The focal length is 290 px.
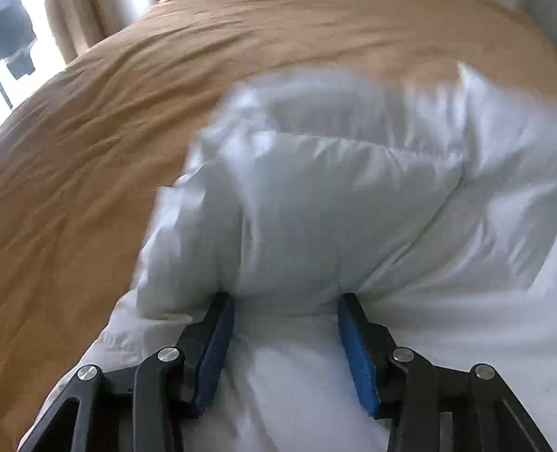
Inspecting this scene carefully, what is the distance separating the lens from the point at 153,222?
0.19m

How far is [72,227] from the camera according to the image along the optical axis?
193 millimetres

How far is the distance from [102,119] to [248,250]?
1.018ft

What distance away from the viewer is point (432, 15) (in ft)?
1.73

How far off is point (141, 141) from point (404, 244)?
0.24 meters

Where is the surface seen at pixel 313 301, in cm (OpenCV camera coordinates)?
(1.4, 3.1, 11.4)

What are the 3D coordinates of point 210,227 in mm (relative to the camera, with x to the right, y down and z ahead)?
(-24, 0, 100)

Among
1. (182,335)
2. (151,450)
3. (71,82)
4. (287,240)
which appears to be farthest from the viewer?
(71,82)

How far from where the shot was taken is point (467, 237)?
127 mm

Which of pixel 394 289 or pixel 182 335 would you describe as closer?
pixel 182 335

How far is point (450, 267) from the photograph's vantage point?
0.12m

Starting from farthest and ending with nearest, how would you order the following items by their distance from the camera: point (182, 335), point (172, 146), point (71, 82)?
1. point (71, 82)
2. point (172, 146)
3. point (182, 335)

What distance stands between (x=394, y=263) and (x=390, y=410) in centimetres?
7.0

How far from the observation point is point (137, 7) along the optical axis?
3.701 ft

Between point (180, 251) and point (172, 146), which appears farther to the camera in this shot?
point (172, 146)

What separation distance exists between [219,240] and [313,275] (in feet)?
0.13

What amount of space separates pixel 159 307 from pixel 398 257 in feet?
0.33

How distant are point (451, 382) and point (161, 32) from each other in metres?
0.67

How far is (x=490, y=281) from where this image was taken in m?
0.12

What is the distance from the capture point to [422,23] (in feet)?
1.54

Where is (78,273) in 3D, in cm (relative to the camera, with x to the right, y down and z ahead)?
(-14.8, 3.5, 17.1)

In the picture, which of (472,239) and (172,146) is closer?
(472,239)

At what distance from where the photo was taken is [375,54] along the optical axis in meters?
0.35
